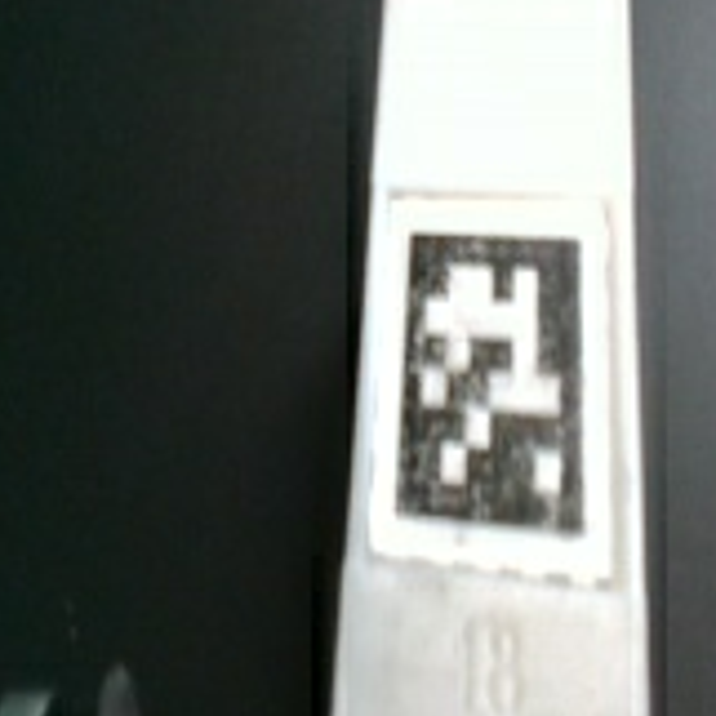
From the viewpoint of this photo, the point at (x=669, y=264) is 4.3 inches away.
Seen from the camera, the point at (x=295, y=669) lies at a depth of 4.1 inches.
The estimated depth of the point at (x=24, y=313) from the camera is 5.1 inches.
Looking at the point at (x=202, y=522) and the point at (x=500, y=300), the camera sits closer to the point at (x=500, y=300).
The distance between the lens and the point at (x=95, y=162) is 5.3 inches.
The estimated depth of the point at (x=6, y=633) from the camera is 4.5 inches.
